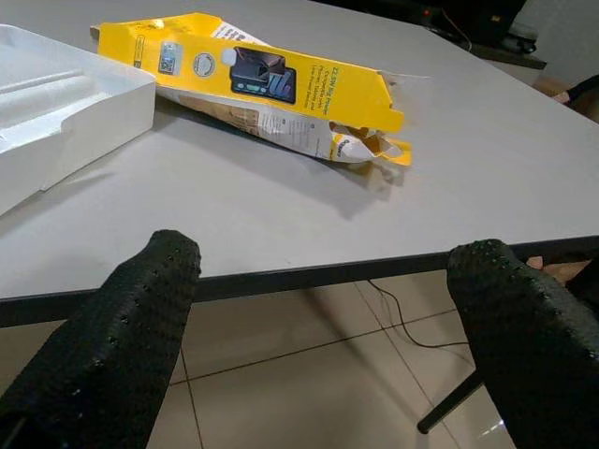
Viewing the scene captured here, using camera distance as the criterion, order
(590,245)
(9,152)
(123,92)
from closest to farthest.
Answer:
(9,152)
(123,92)
(590,245)

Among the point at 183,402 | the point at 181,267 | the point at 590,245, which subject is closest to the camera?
the point at 181,267

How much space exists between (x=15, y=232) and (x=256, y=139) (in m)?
0.145

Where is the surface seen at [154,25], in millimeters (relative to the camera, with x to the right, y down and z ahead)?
(-96, -129, 247)

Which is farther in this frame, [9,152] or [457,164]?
[457,164]

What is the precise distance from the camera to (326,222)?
20.4cm

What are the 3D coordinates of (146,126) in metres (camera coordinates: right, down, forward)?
(-0.092, -0.056, 0.224)

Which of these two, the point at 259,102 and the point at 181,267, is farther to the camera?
the point at 259,102

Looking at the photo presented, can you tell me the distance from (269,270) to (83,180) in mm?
100

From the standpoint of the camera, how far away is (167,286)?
0.078 m

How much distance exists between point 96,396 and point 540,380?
0.241 ft

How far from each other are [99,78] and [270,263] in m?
0.148

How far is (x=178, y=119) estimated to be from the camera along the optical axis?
9.68 inches

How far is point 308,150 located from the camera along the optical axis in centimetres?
23.6

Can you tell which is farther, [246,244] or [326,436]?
[326,436]

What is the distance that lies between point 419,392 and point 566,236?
0.785 meters

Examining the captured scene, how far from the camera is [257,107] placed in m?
0.224

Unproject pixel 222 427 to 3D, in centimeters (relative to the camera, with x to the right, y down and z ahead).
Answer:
(-15.9, 42.2, 76.6)

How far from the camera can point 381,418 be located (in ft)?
2.791

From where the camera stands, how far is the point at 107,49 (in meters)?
0.235

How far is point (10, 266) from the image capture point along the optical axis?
0.137 metres

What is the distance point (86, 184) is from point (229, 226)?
7.1 cm

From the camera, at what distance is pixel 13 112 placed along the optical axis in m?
0.175
